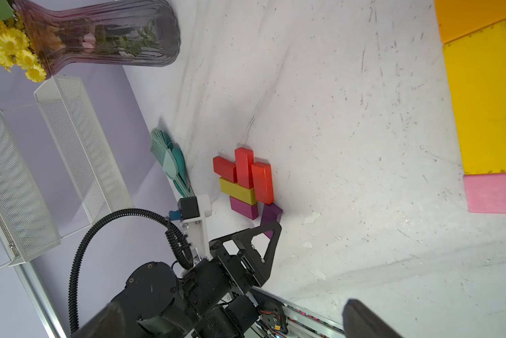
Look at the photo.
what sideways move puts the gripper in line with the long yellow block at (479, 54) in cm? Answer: right 15.9
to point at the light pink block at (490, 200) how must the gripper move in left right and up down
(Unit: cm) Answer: right 18.9, then up 0.2
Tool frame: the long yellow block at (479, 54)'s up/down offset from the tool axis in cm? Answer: up 9.0
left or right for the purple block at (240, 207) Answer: right
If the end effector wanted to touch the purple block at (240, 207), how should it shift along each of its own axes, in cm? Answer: right 1.5, then down 14.2, then forward 30.2
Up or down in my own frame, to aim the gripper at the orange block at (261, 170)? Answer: down
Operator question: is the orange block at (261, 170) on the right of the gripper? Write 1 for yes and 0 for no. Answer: 1
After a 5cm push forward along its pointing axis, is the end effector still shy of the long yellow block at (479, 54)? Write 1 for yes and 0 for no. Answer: 1
